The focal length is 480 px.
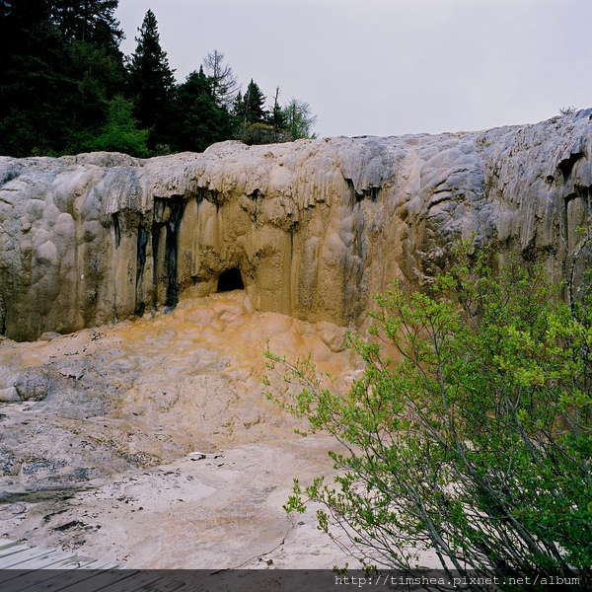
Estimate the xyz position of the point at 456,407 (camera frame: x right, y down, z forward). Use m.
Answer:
(1.04, 0.73, 3.11)

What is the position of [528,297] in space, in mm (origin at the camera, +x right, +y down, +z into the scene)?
(1432, 9, 2951)

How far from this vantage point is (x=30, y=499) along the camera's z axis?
4.39 meters

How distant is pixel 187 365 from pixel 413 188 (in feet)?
16.0

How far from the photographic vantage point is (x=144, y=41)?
21.2 meters

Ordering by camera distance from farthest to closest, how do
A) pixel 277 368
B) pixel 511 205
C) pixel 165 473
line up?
pixel 277 368 > pixel 511 205 > pixel 165 473

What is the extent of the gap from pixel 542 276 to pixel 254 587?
106 inches

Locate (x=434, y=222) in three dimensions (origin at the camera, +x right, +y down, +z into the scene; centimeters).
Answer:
(218, -116, 753)

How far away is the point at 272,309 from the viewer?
366 inches

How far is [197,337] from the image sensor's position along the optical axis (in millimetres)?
8930

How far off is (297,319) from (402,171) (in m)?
3.30

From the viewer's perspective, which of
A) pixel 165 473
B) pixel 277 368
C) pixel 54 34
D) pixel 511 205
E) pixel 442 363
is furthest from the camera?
pixel 54 34

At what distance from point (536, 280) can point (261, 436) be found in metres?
4.86

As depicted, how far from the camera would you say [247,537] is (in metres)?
3.83

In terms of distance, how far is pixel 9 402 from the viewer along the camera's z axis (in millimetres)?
7062

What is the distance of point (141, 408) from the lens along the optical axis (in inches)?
287

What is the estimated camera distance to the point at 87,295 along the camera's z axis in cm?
962

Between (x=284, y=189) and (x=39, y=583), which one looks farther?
(x=284, y=189)

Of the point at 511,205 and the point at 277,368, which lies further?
the point at 277,368

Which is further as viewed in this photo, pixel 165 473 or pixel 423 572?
pixel 165 473

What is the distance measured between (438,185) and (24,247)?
26.1 feet

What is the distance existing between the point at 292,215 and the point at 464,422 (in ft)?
22.1

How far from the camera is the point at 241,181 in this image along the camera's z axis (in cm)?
936
